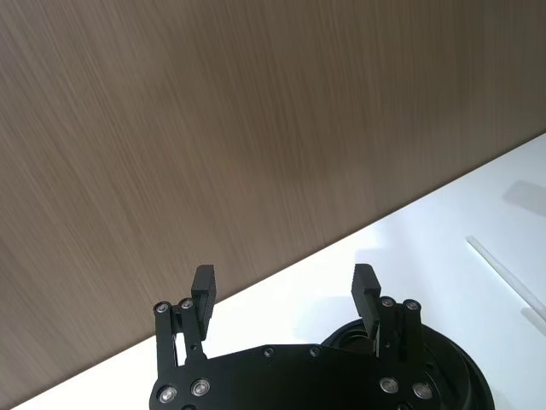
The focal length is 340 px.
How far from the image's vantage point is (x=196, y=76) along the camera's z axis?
1.086 feet

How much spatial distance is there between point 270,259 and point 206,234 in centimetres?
9.4

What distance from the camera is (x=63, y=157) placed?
0.996 feet

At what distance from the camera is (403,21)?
0.411m

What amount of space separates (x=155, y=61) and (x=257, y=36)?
0.349 feet

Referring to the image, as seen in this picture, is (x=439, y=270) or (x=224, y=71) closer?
(x=224, y=71)

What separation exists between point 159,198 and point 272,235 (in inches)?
5.72

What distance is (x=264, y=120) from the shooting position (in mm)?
374

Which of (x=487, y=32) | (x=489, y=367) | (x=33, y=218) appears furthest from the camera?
(x=487, y=32)

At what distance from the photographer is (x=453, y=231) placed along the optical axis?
0.418 meters

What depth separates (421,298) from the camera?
33.6 cm

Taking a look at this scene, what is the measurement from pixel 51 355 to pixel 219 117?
30.7 centimetres

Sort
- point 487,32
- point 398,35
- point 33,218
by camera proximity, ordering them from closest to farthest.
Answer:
1. point 33,218
2. point 398,35
3. point 487,32

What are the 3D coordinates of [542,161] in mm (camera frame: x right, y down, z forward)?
(416, -69, 512)

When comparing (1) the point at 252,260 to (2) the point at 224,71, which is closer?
(2) the point at 224,71

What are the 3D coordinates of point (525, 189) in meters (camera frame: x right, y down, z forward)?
(0.349, -0.024, 0.458)

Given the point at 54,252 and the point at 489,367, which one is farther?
the point at 54,252

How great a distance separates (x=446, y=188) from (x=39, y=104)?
520 millimetres

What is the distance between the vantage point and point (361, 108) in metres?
0.424

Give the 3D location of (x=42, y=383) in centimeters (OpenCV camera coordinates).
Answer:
(-24.5, 18.9, 35.4)

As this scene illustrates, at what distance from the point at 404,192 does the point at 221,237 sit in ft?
0.931

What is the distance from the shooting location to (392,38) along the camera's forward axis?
41.3 cm

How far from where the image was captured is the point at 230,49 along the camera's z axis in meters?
0.337
